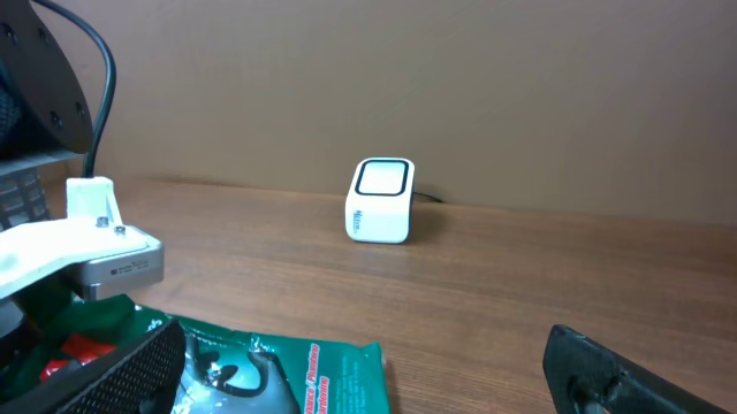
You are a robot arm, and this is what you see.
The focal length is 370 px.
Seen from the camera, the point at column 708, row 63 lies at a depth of 452 millimeters.
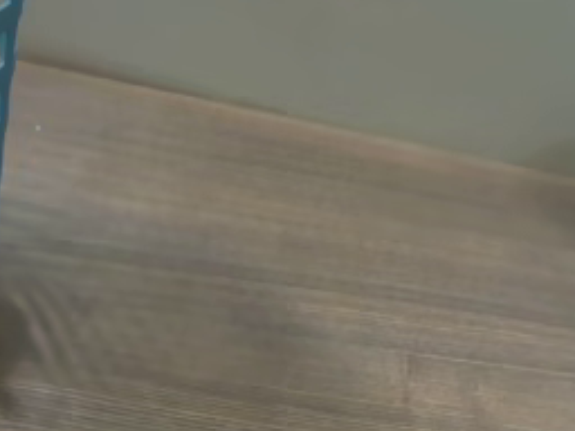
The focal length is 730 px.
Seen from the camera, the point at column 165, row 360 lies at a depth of 357 millimeters.
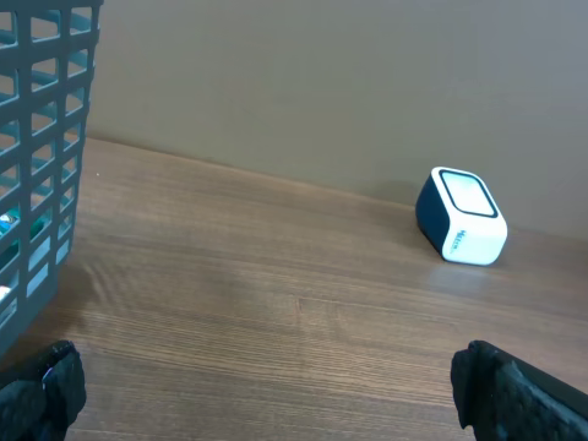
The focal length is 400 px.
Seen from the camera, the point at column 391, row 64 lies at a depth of 562 millimeters.
